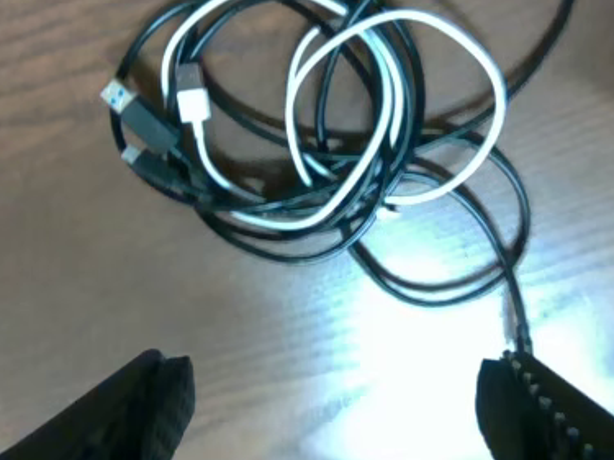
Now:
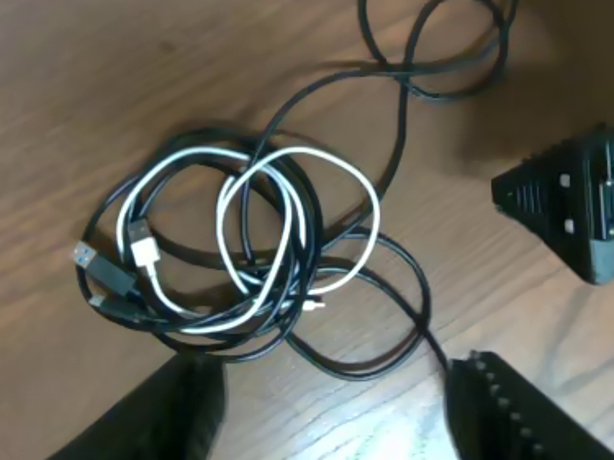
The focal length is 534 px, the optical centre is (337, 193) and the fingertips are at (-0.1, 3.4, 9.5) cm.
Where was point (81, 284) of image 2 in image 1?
[114, 129]
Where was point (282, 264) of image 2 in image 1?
[365, 169]
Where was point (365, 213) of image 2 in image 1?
[484, 115]
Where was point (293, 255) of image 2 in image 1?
[378, 154]
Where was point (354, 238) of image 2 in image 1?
[459, 144]
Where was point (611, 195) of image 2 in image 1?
out of view
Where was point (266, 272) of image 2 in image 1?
[339, 168]
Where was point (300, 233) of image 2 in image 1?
[393, 130]
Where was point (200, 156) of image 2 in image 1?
out of view
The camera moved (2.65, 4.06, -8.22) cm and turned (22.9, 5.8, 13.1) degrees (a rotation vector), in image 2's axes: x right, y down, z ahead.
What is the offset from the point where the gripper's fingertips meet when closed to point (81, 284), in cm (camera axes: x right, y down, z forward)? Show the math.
Match in image 1: (114, 129)
Lens distortion: small
Without the rotation = (114, 129) rotated by (-22.9, -5.8, -13.1) degrees = (49, 414)
Parallax in y = 414 − 284 = 130 px
Pixels from centre = 414 − 193 = 221 px
Depth = (focal length × move down − pixels from centre × move ahead) ÷ parallax = (534 × 4.06 − 221 × (-8.22)) ÷ 130 = (2168.04 − (-1816.62)) ÷ 130 = 3984.66 ÷ 130 = 30.7 cm
Right of the camera ≈ -14.9 cm
Down from the camera ≈ 5.2 cm
Offset = (right, down, depth) − fingertips = (-14.9, 5.2, 30.7) − (-0.1, 3.4, 9.5) = (-14.8, 1.8, 21.2) cm
If I closed now, would that point be between the fingertips? no
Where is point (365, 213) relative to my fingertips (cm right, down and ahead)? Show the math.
Match in image 1: (484, 115)
Lens distortion: small
Without the rotation = (484, 115) rotated by (-22.9, -5.8, -13.1) degrees = (432, 304)
Parallax in y = 304 − 213 = 91 px
Pixels from centre = 304 − 193 = 111 px
Depth = (focal length × move down − pixels from centre × move ahead) ÷ parallax = (534 × 4.06 − 111 × (-8.22)) ÷ 91 = (2168.04 − (-912.42)) ÷ 91 = 3080.46 ÷ 91 = 33.9 cm
Right of the camera = (x − centre x) × depth ÷ focal length = (365 − 337) × 33.9 ÷ 534 = 1.8 cm
Down from the camera = (y − centre y) × depth ÷ focal length = (213 − 193) × 33.9 ÷ 534 = 1.3 cm
Offset = (right, down, depth) − fingertips = (1.8, 1.3, 33.9) − (-0.1, 3.4, 9.5) = (1.9, -2.1, 24.4) cm
If I closed now, would that point be between the fingertips? no
